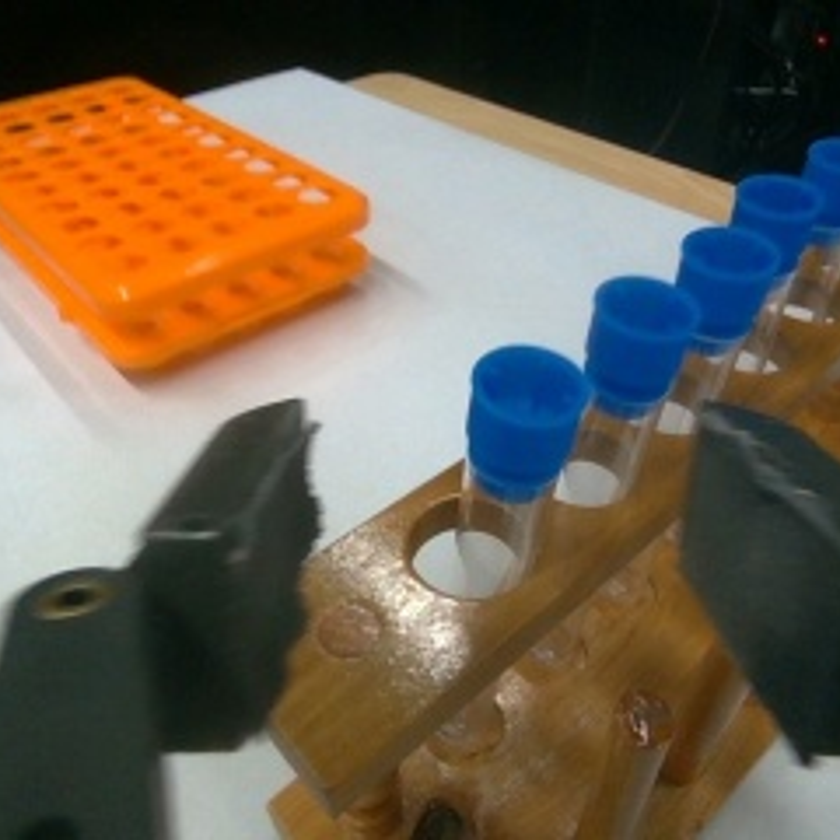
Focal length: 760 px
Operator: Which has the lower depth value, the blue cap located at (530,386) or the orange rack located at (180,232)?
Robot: blue cap
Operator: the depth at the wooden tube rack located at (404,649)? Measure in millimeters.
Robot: 118
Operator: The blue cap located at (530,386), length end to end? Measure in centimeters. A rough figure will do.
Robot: 2
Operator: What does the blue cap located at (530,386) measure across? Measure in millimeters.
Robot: 14
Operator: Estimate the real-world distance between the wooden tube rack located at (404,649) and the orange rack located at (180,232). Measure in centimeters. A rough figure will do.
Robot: 24
